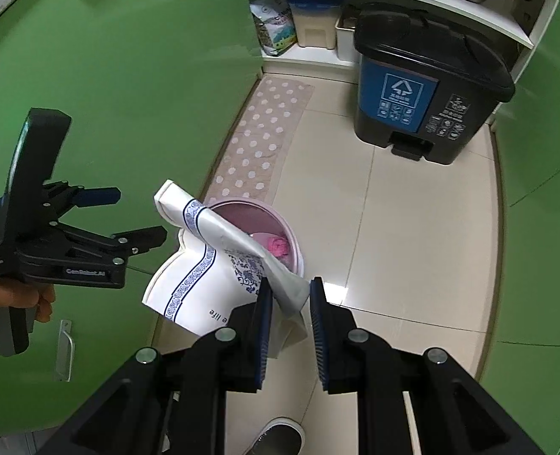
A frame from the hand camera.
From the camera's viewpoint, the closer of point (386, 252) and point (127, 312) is point (127, 312).
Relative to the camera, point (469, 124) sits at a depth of 50 centimetres.
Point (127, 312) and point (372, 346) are 62 centimetres apart.
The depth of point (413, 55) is 40 centimetres.
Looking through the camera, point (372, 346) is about 7 centimetres away.
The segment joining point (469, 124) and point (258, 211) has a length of 58 centimetres.
